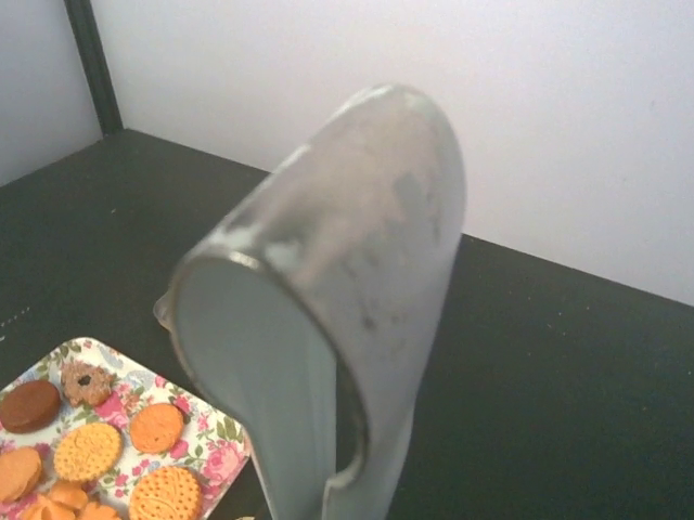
which farther the surface at (658, 109) or the surface at (97, 210)	the surface at (97, 210)
distance from camera to the surface at (532, 34)	46.2 cm
camera-to-surface at (20, 479) distance	30.9 cm
camera-to-surface at (148, 244) distance	55.4 cm
the surface at (243, 69) distance from viewpoint	64.6 cm
point-to-point distance the surface at (532, 34)–the surface at (528, 104)	6.8 cm
depth at the surface at (528, 104)	49.8 cm
